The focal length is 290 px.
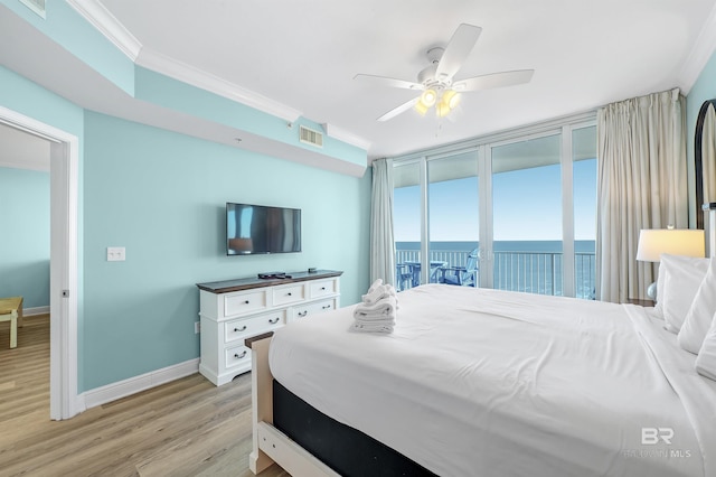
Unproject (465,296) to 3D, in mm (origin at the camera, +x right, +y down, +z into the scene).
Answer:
(887, 474, 2379)

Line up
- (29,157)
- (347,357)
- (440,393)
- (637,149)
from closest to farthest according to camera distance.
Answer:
(440,393) < (347,357) < (637,149) < (29,157)

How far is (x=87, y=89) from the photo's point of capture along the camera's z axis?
1.94m

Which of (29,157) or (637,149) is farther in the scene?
(29,157)

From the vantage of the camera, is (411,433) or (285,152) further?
(285,152)

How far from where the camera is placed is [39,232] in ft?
15.9

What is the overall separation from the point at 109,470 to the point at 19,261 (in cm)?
515

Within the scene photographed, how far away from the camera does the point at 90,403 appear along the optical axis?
221 cm

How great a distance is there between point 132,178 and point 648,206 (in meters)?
4.73

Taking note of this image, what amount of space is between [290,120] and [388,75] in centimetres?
123

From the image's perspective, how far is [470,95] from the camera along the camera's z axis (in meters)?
2.81

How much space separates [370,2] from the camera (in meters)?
1.70

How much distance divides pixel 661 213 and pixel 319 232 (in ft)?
12.2

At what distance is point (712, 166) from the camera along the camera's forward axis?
6.76 feet

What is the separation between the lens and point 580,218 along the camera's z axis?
11.0 feet

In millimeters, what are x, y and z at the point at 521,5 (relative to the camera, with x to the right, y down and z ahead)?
(972, -1383, 1716)

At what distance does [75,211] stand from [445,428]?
2.75m

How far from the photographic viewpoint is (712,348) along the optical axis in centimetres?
95

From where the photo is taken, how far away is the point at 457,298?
7.54 ft

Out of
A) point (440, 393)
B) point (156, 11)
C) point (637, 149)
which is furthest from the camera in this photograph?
point (637, 149)

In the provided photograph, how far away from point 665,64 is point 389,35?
2249 mm

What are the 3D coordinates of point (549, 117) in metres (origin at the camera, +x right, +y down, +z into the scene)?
(2.19, -1.39, 3.30)

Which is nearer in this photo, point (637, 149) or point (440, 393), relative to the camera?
point (440, 393)
